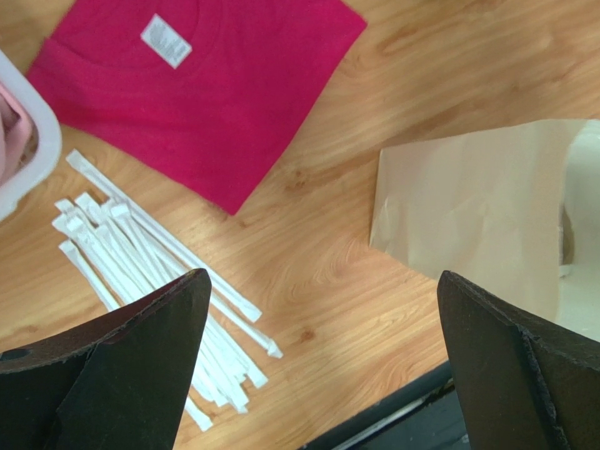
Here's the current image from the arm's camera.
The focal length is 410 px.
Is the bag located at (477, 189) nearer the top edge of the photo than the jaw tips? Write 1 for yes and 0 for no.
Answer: 1
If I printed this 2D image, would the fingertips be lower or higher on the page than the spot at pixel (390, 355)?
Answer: higher
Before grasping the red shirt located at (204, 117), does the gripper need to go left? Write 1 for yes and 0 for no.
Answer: 1
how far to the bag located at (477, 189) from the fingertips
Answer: 6.2 in
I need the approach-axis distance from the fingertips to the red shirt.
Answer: 9.6 in
